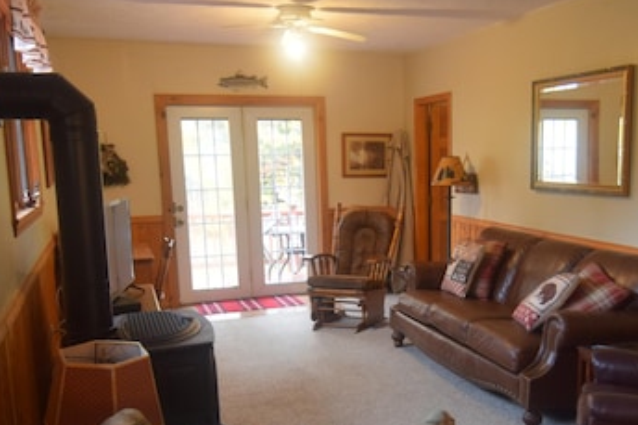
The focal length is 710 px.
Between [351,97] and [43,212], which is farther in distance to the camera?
[351,97]

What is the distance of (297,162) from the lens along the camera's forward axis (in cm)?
770

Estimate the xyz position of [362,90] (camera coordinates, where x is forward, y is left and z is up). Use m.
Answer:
(7.81, -0.49, 1.31)

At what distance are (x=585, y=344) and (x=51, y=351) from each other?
2.82 meters

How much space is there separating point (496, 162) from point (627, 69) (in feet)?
6.09

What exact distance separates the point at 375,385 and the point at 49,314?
200 cm

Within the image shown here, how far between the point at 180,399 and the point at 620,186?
2966mm

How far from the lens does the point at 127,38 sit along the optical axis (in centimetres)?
698

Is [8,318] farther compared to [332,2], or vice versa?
[332,2]

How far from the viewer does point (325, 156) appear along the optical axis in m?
7.75

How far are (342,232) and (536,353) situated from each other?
323 cm

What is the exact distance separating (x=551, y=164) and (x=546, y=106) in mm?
432

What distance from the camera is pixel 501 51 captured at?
5.89 meters

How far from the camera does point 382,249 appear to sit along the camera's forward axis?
266 inches

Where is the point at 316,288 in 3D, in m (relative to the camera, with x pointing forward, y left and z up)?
(6.13, 0.02, -0.66)

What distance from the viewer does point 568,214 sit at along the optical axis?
4.98 m

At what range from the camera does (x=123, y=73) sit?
23.4ft

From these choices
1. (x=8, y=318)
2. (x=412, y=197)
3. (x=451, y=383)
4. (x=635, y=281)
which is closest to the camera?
(x=8, y=318)

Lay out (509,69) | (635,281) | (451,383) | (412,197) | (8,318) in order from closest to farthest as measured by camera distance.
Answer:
(8,318) → (635,281) → (451,383) → (509,69) → (412,197)

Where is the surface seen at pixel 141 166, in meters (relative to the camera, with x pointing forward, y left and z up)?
(7.23, 1.69, 0.43)

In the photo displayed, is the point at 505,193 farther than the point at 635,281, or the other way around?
the point at 505,193

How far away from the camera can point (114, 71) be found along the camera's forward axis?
7096mm

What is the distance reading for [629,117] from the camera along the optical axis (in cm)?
430
